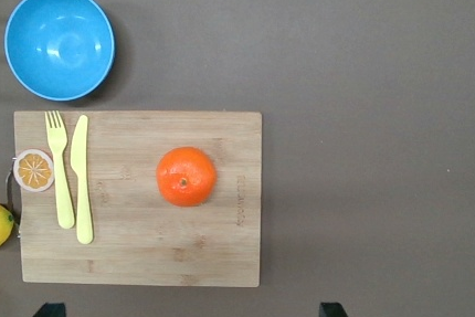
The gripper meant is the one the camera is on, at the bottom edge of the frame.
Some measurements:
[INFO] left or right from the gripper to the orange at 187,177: left
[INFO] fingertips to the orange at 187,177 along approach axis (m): 0.354
